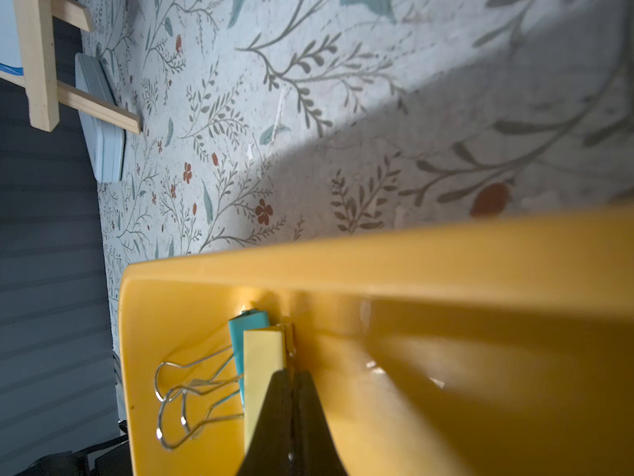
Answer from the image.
Which is nearer to us in this shot, the point at column 277, row 333 or the point at column 161, row 450?
Answer: That's the point at column 277, row 333.
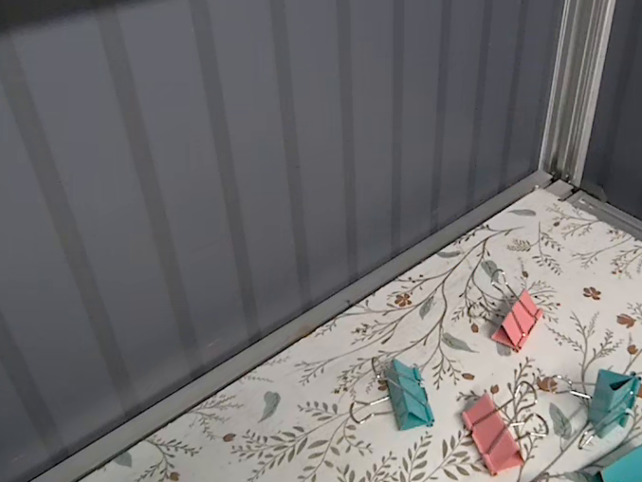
Which is nearer to us in this shot, the point at column 617, row 99 or the point at column 188, row 256?
Answer: That's the point at column 188, row 256.
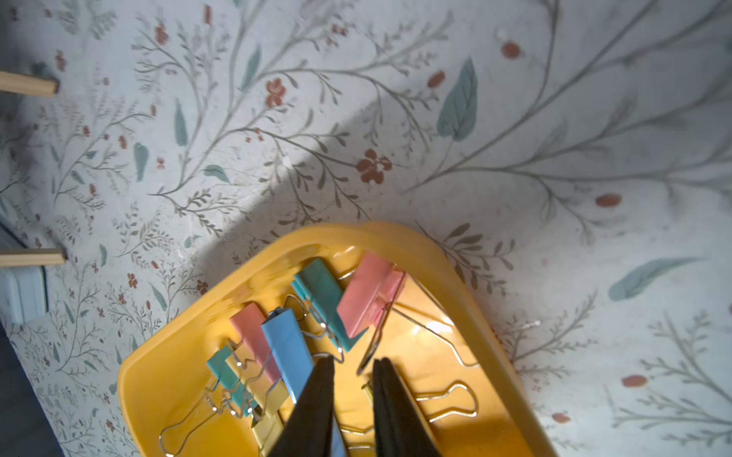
Which is nearer to us in this shot, the point at column 149, row 187 or the point at column 330, row 265?
Answer: That's the point at column 330, row 265.
